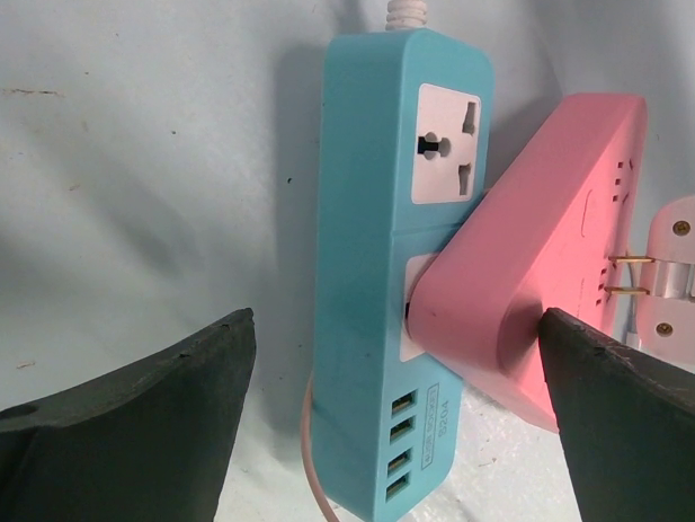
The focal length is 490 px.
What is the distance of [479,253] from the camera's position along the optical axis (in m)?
0.143

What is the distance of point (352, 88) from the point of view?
140 mm

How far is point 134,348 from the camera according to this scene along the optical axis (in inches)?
6.54

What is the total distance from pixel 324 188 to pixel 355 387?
63 mm

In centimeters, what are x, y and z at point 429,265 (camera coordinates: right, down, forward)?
(2.6, 0.1, 14.9)

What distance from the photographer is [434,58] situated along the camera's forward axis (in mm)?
134

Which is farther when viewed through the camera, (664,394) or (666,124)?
(666,124)

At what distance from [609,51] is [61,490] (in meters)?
0.252

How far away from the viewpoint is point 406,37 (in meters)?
0.128

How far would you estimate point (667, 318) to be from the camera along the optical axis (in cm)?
17.3

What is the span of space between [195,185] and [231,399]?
7.1cm

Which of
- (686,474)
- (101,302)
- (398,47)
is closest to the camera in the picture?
(686,474)

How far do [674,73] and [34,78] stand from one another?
272mm

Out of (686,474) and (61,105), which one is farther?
(61,105)

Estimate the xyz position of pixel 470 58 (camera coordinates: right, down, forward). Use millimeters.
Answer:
(38, -62, 145)

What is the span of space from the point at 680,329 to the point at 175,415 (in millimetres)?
176

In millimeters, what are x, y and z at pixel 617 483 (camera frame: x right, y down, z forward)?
(54, 44, 90)

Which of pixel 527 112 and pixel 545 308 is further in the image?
pixel 527 112

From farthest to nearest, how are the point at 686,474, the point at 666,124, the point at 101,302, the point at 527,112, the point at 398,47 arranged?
the point at 666,124, the point at 527,112, the point at 101,302, the point at 398,47, the point at 686,474

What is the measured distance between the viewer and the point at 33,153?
0.146 meters

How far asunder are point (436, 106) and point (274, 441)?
137 millimetres

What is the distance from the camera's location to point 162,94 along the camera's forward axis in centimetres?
15.4

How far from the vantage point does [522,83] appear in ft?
0.652
